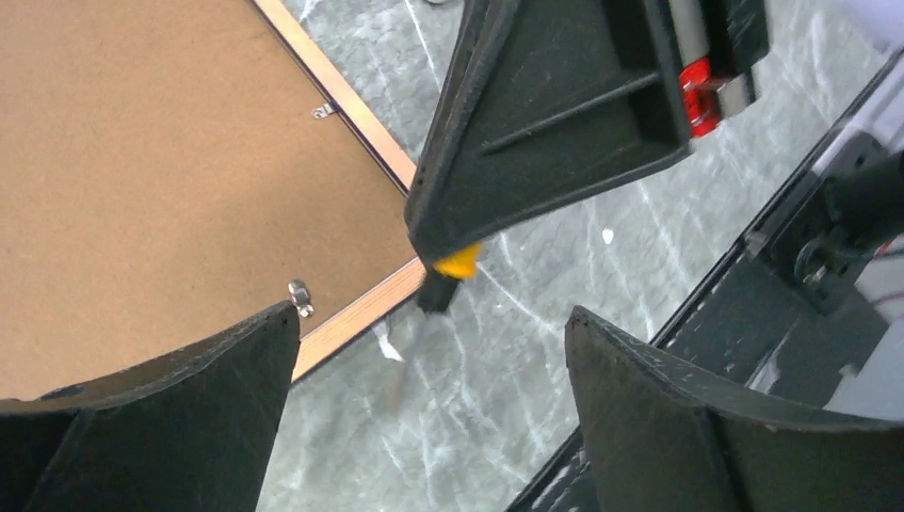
| sideways offset of the screwdriver from fingertips | right: 0.7 cm |
| jaw tips to the screwdriver forward along the approach axis | 1.1 cm |
